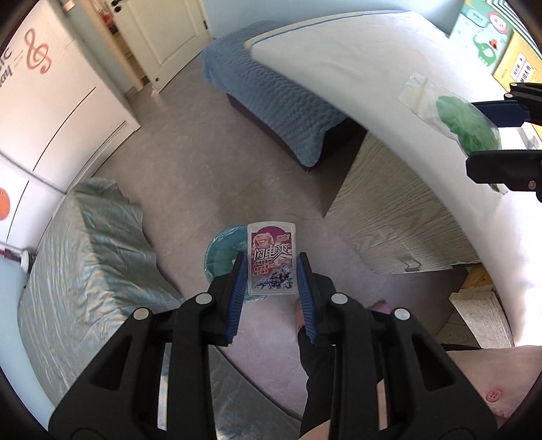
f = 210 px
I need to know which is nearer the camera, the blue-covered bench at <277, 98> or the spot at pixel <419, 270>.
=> The spot at pixel <419, 270>
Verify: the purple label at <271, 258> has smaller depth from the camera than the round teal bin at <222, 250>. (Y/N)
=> Y
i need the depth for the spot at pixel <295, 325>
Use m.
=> 0.778 meters
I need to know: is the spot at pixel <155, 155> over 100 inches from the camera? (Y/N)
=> N
